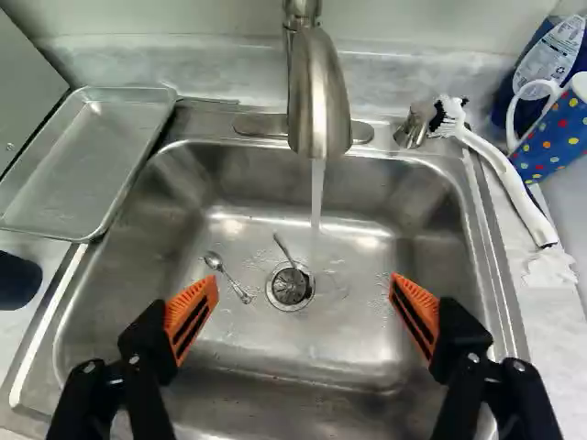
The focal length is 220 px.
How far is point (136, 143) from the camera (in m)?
0.395
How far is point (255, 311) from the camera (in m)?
0.482
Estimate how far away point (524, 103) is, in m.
0.322
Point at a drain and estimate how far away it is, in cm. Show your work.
Pixel: (290, 286)
Edges: (266, 286), (314, 286)
Size in the image = 314 - 266 = 48 px
Real size ~ 11.0 cm
Distance from the camera = focal length * real size / size in the image = 220 * 11.0 / 48 = 50.4 cm
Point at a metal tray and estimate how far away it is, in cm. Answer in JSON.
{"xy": [66, 185], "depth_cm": 35.9}
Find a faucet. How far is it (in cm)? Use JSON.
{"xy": [318, 127], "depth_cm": 16.1}
